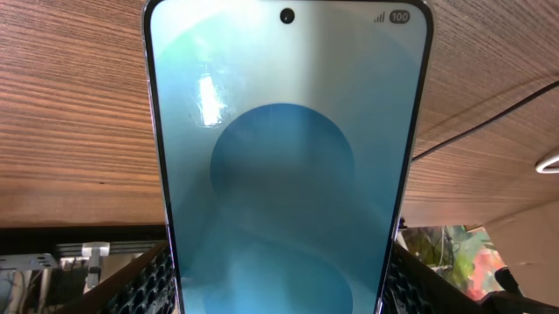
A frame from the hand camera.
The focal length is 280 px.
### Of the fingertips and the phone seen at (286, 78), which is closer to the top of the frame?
The phone seen at (286, 78)

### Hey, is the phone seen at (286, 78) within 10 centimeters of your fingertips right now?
Yes

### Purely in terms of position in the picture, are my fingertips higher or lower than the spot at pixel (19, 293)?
Higher

